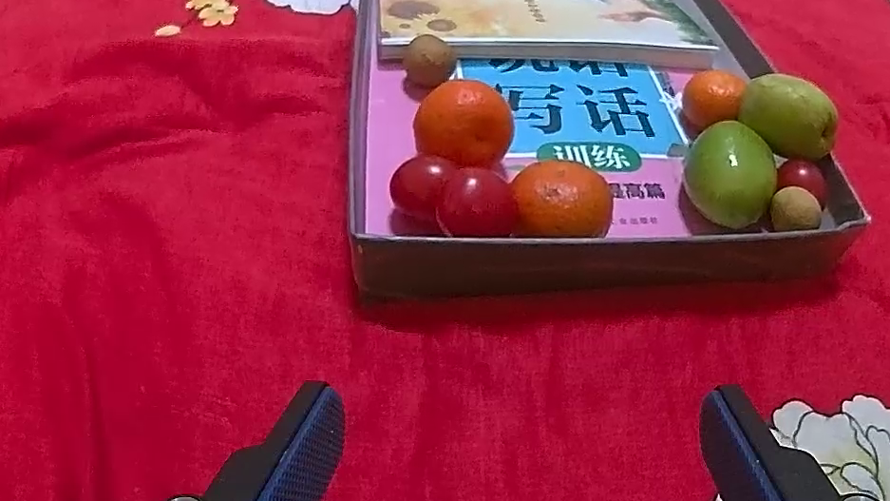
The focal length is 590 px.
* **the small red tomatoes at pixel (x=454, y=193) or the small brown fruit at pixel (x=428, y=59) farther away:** The small brown fruit
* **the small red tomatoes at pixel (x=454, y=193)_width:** 2.7 cm
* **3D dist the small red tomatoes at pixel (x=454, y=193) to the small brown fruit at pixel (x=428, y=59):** 10.5 cm
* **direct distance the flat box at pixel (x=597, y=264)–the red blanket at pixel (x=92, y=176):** 24.2 cm
